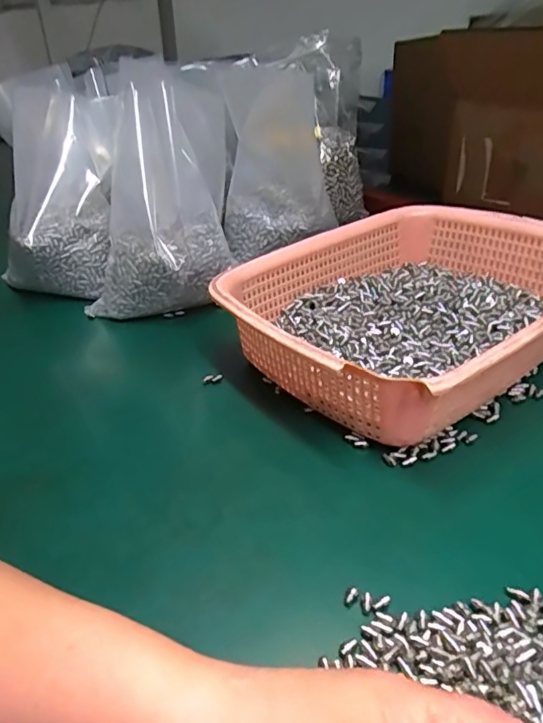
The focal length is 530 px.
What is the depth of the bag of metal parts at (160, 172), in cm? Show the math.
Endpoints: (155, 56), (120, 319)
True size ≈ 25.5 cm
Size in the image = √((155 − 120)² + (319 − 56)²) = 265 px
Distance = focal length × true size / size in the image = 530 × 25.5 / 265 = 51.0 cm
